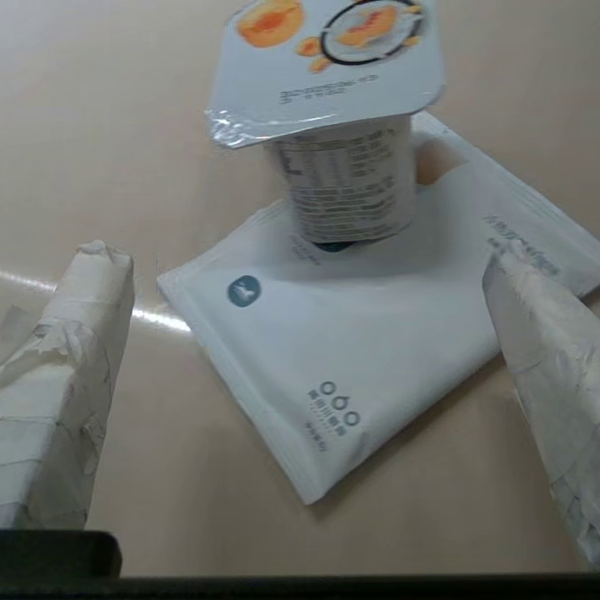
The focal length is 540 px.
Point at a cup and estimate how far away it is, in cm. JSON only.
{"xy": [342, 163], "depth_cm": 16.1}
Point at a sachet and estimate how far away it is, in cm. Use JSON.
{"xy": [364, 351], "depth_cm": 17.5}
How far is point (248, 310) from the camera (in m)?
0.193
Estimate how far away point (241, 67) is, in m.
0.169
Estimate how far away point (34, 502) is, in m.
0.073
